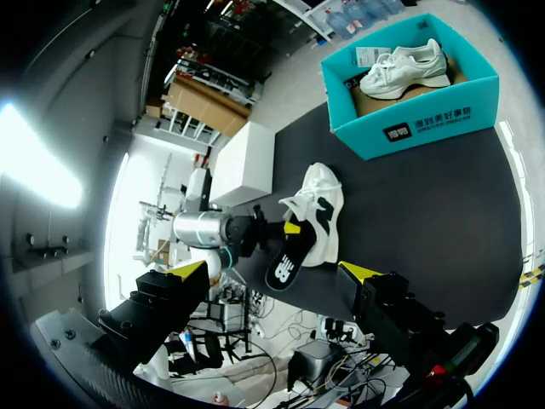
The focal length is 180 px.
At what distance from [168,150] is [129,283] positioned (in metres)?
3.687

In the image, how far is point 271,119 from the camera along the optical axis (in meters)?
2.502

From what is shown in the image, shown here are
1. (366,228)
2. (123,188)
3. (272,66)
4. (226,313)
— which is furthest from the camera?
(123,188)

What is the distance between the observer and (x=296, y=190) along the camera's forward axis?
618 millimetres

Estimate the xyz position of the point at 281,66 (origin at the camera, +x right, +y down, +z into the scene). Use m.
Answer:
(0.163, -2.543, 2.752)

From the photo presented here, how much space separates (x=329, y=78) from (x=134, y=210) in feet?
15.747

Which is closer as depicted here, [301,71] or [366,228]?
[366,228]

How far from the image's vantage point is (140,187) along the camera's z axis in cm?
372.0

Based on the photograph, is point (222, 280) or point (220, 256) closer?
point (220, 256)

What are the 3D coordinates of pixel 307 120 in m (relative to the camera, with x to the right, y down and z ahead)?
(0.137, -0.313, 0.649)

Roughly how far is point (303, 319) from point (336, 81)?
1.628 meters

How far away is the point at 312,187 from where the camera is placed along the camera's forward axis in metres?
0.448

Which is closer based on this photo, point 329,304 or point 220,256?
point 329,304

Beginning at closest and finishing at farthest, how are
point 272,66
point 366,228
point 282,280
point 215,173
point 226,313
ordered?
point 282,280, point 366,228, point 215,173, point 226,313, point 272,66

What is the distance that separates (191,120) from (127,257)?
3870mm

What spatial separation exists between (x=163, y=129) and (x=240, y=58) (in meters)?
2.847

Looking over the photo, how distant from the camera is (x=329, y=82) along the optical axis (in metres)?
0.392

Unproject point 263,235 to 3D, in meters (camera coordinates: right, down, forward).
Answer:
(-0.024, 0.090, 0.455)

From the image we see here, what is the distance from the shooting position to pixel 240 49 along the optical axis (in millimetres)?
3405

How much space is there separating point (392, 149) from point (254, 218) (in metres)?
0.387

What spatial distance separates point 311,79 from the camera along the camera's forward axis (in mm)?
1939

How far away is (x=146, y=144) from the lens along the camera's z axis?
392.9 cm

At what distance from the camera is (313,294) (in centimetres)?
45.8
